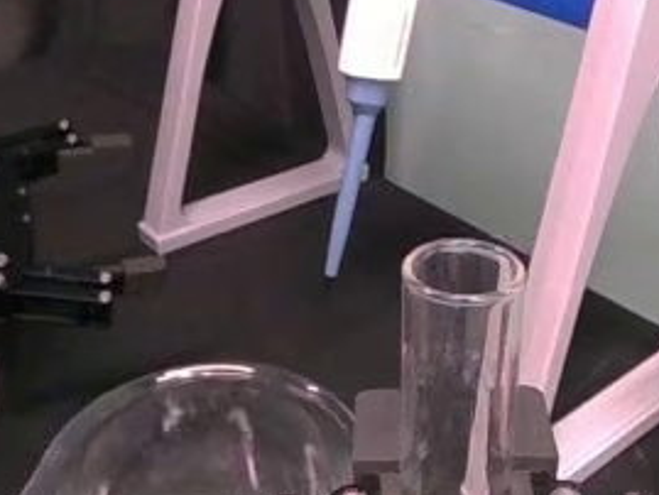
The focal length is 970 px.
Question: What distance is the surface at (x=420, y=145) from the camera at? Use a full sentence.
Answer: The depth of the surface at (x=420, y=145) is 1.102 metres.

Question: Which is closer: the surface at (x=510, y=285), the surface at (x=625, y=459)? Use a full sentence.
Answer: Of the surface at (x=510, y=285) and the surface at (x=625, y=459), the one in front from the camera's view is the surface at (x=510, y=285).

Question: Is the surface at (x=398, y=295) or the surface at (x=331, y=270) the nearer one? Use a full sentence.
Answer: Between the surface at (x=398, y=295) and the surface at (x=331, y=270), the one more in the foreground is the surface at (x=331, y=270).

Question: How far does the surface at (x=486, y=185) lie from the point of view of this shot? Use a full sentence.
Answer: The estimated depth of the surface at (x=486, y=185) from the camera is 1.044 metres.

Question: What's the distance between the surface at (x=268, y=297) and the surface at (x=331, y=270)? Use a full sentence.
Answer: Taking depth into account, the surface at (x=268, y=297) and the surface at (x=331, y=270) are 0.113 metres apart.

